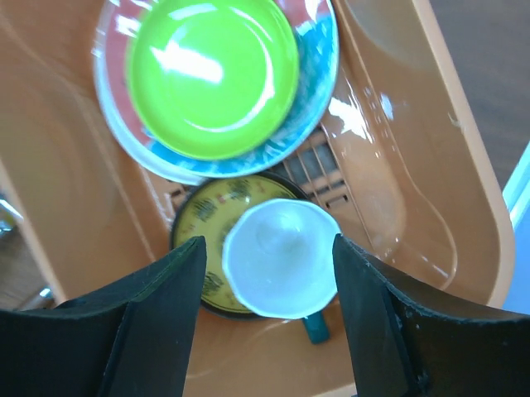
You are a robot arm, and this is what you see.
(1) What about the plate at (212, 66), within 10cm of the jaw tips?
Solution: No
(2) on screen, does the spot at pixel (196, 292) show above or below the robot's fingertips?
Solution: Below
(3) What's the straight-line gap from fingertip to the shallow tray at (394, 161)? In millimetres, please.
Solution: 197
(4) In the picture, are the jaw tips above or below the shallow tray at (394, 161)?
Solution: Below
